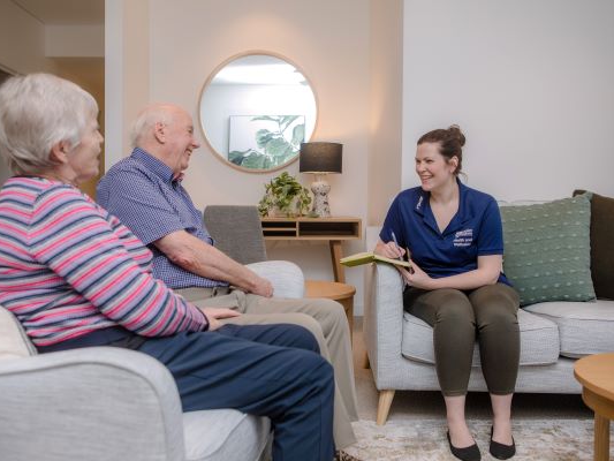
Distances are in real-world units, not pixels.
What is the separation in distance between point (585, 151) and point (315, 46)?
2.19 metres

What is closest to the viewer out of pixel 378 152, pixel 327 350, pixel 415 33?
pixel 327 350

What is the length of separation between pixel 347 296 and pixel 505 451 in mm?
1069

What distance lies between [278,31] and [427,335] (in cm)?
310

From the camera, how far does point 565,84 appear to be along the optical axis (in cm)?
323

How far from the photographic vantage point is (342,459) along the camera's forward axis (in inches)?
65.6

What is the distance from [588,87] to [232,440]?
2.96 meters

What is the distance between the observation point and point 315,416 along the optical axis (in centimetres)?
123

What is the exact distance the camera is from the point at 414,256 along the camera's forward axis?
7.79ft

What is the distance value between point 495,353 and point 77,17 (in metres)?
5.47

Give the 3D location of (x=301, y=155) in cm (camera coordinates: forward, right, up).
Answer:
(417, -4, 54)

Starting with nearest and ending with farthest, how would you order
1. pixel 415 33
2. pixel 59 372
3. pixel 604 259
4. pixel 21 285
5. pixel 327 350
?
pixel 59 372
pixel 21 285
pixel 327 350
pixel 604 259
pixel 415 33

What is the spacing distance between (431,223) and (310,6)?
281 centimetres

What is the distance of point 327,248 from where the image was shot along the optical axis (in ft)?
15.1

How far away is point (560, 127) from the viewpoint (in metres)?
3.24

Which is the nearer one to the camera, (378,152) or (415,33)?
(415,33)

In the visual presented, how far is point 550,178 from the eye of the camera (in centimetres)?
325

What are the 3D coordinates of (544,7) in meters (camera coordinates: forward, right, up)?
(3.19, 1.29, 1.21)

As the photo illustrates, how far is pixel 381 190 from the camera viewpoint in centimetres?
391

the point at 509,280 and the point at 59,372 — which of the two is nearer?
the point at 59,372

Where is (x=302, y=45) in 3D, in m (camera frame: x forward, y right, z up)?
(4.52, -0.04, 1.44)

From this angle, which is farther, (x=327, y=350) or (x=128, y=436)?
(x=327, y=350)

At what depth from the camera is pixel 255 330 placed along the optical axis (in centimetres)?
146
